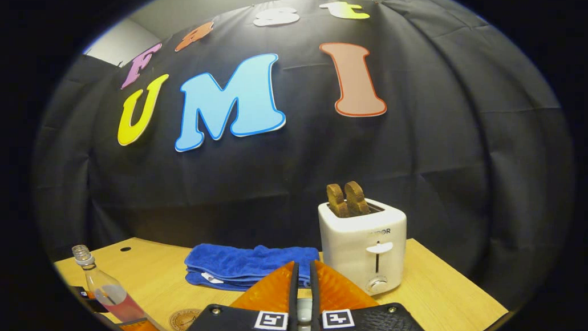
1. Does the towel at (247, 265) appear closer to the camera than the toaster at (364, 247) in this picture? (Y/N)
N
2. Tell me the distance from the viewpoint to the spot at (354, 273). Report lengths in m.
0.214 meters
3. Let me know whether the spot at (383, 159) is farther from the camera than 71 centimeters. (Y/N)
N
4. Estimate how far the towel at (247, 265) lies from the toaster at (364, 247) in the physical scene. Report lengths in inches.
10.8 inches
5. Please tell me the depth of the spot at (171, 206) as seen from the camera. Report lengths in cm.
48.5 centimeters
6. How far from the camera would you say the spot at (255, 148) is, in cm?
47.0 centimeters
